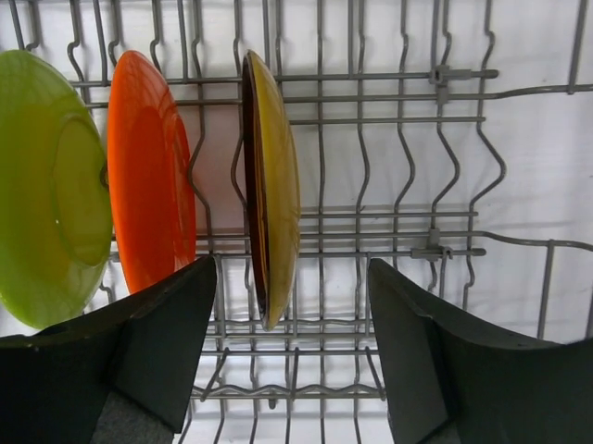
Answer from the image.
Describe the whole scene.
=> Several colorful plates stand on edge in a grey wire rack, grouped toward the left side. The rest of the rack is empty, with a pale surface visible beneath the wires. Two dark gripper fingers reach in from the bottom of the view.
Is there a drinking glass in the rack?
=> No, there isn't one.
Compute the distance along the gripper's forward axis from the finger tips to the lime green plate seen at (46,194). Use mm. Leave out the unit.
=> 33
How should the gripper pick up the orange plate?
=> Pinch it gently across its thin rim and lift it straight out of the rack without knocking the plates beside it.
